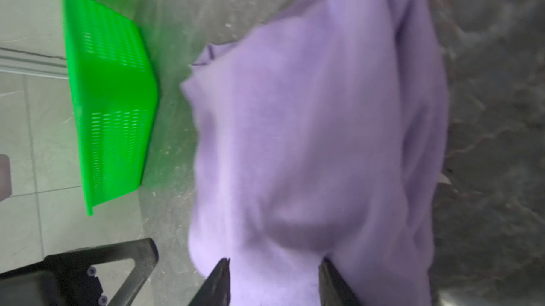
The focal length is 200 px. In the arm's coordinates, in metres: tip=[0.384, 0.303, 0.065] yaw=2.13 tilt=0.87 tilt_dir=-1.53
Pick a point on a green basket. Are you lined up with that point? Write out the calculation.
Green basket: pixel (112, 81)
Spot straight below the gripper: (303, 248)
Offset right in the picture: about -0.273 m
Offset up in the picture: about 0.125 m
Picture right, in the arm's axes = (cos(yaw), sin(yaw)) = (cos(2.13), sin(2.13)) = (-0.531, 0.848)
Picture up, in the arm's axes = (-sin(yaw), cos(yaw)) = (-0.848, -0.531)
Move = offset right * picture right + offset up * picture up = -0.273 * (-0.531, 0.848) + 0.125 * (-0.848, -0.531) = (0.039, -0.298) m
Goal = tip + move = (0.384, 0.303) + (0.039, -0.298) = (0.423, 0.005) m
Distance to move = sqrt(0.039^2 + (-0.298)^2) = 0.301 m
Lined up (within 0.02 m)? 0.301 >= 0.02, so no
